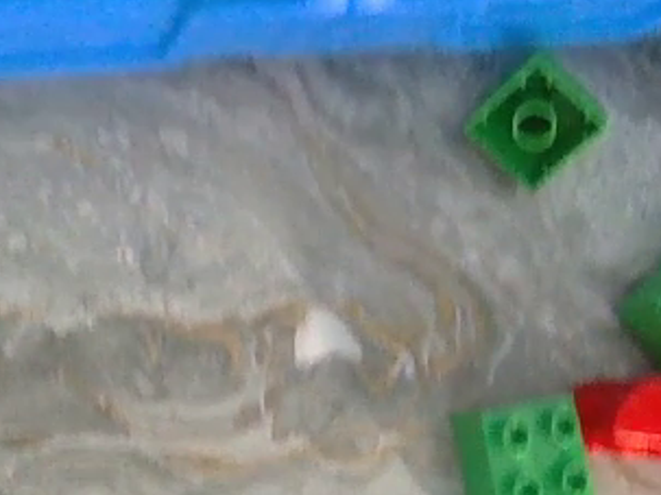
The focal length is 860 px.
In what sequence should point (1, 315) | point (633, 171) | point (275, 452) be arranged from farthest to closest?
point (633, 171), point (275, 452), point (1, 315)

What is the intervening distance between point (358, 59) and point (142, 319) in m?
0.111

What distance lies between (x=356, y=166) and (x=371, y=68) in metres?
0.034

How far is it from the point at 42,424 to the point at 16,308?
3.4 centimetres

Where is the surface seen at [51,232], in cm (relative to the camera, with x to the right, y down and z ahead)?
(-8.2, -0.4, 24.3)

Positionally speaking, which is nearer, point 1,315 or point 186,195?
point 1,315

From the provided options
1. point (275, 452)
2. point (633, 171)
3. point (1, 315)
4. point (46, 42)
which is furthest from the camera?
point (633, 171)

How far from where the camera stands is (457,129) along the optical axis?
0.293m

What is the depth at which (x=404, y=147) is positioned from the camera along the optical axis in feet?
0.936

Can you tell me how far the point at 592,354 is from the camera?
0.296 meters

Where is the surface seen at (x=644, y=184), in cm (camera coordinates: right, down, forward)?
(10.9, -2.2, 31.4)

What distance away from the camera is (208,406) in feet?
0.820

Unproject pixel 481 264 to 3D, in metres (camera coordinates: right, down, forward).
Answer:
(0.048, 0.006, 0.287)

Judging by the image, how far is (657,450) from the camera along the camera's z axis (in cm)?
27.0

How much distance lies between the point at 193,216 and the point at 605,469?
0.515 ft

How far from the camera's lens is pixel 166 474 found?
0.797 feet

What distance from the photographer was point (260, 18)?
22.0 centimetres

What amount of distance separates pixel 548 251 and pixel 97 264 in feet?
0.490

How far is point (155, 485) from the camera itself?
0.241 meters

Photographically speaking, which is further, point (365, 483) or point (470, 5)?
point (365, 483)

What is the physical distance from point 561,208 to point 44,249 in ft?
0.563

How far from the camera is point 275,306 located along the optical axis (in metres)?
0.262

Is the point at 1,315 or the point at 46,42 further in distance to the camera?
the point at 1,315
